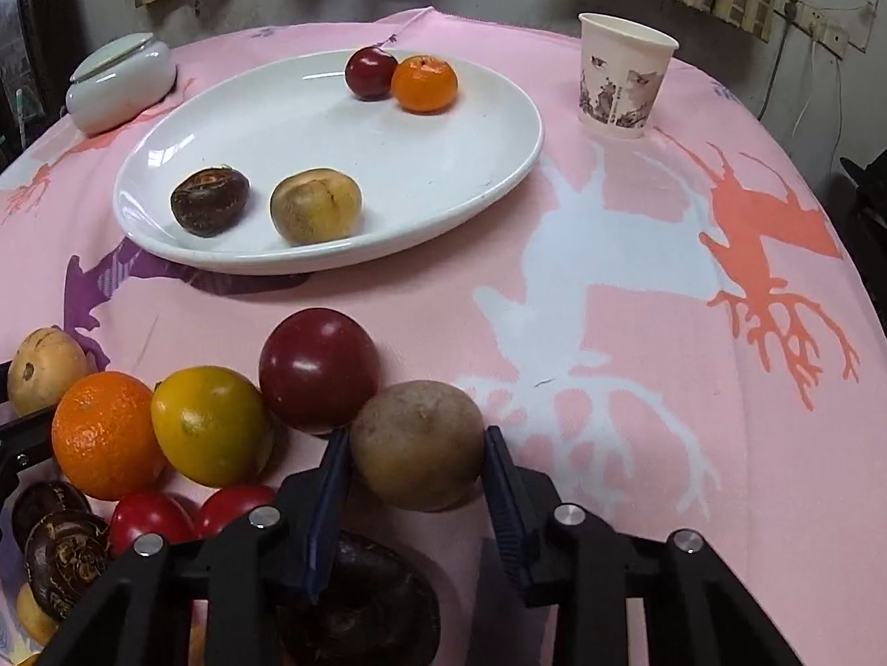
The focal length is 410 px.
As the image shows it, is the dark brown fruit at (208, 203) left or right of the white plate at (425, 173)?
Left.
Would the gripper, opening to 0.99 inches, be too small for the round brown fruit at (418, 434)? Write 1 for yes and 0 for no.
1
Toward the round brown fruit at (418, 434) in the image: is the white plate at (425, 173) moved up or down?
Down.
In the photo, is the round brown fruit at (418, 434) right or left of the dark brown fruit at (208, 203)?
Right.
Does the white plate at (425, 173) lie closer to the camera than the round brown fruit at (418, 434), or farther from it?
Farther.
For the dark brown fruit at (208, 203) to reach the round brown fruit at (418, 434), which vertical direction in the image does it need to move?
Down.
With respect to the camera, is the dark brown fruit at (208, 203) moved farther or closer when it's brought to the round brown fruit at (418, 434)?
Closer.
